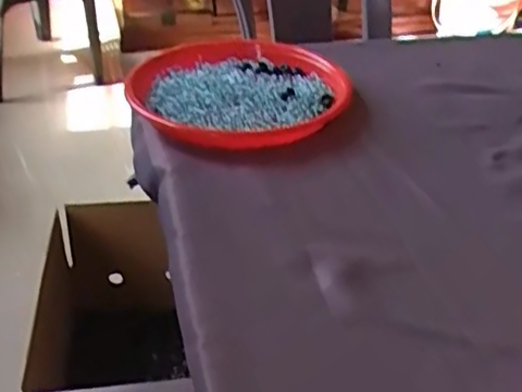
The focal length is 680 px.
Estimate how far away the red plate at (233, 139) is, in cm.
81.3
